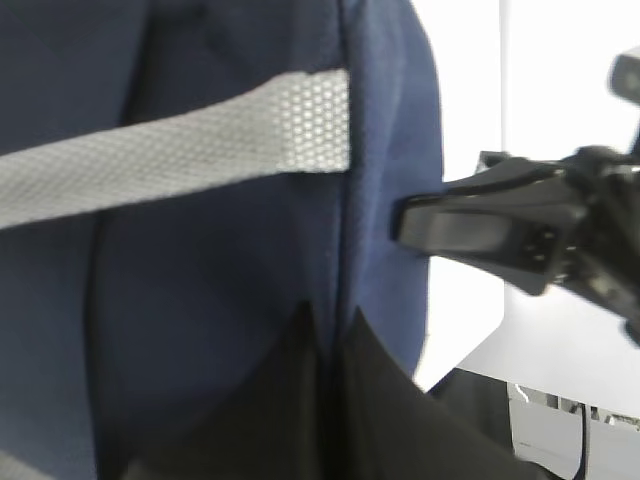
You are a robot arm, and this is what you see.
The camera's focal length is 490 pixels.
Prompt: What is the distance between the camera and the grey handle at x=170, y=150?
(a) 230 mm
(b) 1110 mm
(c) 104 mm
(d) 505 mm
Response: c

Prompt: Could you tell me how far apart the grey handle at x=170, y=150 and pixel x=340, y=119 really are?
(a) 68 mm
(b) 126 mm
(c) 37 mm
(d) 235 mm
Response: c

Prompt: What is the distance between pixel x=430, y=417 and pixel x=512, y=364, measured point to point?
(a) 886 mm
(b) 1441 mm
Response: a

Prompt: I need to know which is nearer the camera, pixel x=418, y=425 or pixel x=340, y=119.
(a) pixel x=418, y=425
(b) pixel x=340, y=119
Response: a

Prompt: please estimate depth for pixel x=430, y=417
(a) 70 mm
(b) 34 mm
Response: a

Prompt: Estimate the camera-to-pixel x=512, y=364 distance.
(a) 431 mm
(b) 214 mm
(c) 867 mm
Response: c

